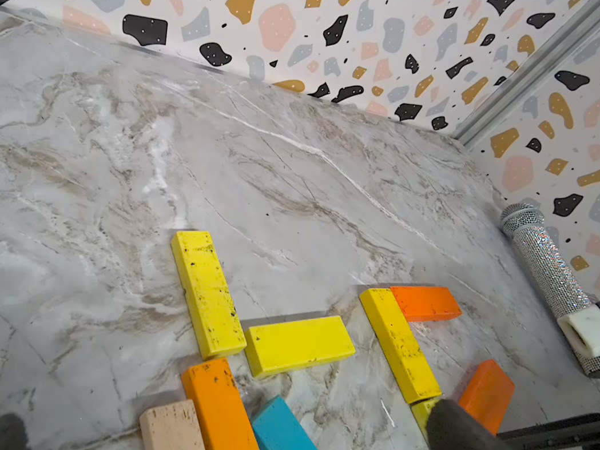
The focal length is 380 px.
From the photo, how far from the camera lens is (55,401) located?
0.608ft

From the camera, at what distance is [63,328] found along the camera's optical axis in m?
0.21

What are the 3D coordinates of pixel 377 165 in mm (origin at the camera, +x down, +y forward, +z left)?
(-77, 568, -100)

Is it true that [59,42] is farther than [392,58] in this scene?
No

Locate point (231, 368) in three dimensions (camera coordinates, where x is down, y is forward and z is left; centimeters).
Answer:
(9.1, 26.1, 4.8)

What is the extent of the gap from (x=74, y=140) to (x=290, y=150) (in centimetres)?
24.9

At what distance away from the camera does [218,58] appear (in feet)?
1.68

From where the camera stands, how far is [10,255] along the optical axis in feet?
0.69

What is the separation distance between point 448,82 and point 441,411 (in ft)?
2.41

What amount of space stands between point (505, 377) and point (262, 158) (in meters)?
0.30

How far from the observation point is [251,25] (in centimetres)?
49.8

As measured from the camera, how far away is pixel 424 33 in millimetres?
635

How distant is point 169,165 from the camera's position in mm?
335

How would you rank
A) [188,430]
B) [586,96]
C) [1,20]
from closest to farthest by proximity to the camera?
[188,430] → [1,20] → [586,96]

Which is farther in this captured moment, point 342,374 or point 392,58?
point 392,58

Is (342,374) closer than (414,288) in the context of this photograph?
Yes

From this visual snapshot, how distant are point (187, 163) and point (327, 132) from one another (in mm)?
246

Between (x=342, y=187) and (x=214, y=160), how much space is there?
170 millimetres

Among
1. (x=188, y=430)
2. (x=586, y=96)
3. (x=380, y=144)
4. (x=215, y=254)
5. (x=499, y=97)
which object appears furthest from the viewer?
(x=499, y=97)

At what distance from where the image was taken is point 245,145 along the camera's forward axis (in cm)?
41.9

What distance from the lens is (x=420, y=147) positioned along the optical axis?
69.3cm

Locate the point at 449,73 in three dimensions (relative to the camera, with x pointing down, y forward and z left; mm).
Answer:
(-245, 730, -245)

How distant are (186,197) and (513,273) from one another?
1.524ft
